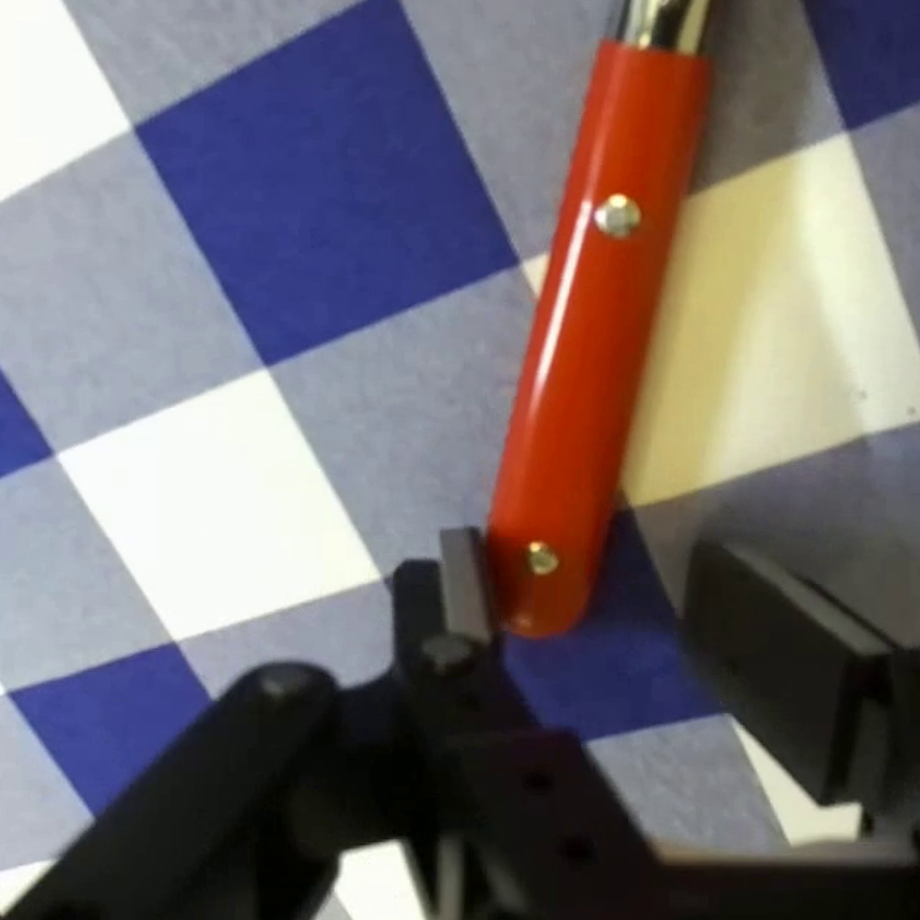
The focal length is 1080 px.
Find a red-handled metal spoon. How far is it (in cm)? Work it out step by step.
Location: (600, 317)
Edge pixels: (543, 275), (659, 302)
Span in the image = √((659 - 543)² + (302 - 275)²) = 119 px
Actual span ≈ 1.6 cm
Depth = focal length × actual span / span in the image = 1080 × 1.6 / 119 = 14.5 cm
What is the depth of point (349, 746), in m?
0.117
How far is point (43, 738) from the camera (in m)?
0.227
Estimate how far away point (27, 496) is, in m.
0.198
